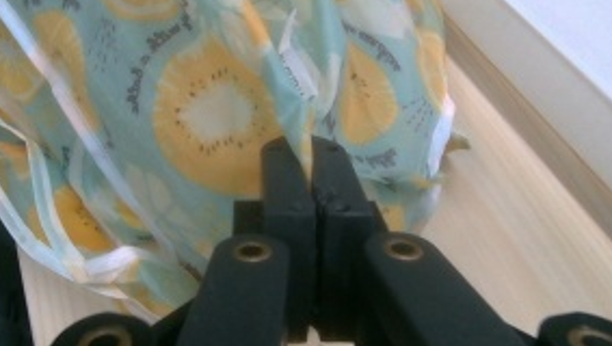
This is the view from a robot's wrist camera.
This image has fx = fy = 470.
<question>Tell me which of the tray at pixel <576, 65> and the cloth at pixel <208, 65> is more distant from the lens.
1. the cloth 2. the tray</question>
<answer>2</answer>
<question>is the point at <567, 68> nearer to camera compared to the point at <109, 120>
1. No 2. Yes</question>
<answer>1</answer>
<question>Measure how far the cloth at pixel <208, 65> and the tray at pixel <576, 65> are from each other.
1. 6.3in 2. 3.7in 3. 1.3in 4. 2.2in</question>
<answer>1</answer>
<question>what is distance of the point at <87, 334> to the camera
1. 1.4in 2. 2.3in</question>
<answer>2</answer>
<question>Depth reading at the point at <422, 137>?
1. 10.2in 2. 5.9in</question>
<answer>2</answer>
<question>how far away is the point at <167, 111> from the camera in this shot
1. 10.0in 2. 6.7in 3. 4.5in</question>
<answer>3</answer>
